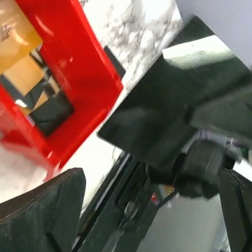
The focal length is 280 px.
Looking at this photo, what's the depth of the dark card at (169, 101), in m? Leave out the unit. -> 0.156
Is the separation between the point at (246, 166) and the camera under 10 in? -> No.
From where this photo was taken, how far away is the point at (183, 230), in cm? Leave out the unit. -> 60.3
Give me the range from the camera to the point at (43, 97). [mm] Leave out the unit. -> 327
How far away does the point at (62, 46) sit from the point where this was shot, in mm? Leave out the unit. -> 314
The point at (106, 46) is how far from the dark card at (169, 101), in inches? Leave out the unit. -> 10.7
